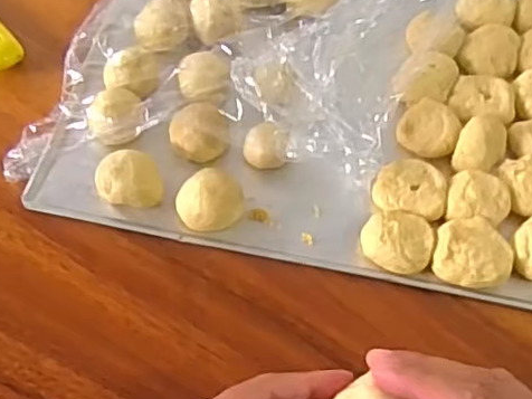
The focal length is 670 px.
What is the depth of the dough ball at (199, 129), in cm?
49.9
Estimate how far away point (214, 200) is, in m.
0.453
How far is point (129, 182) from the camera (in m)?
0.466
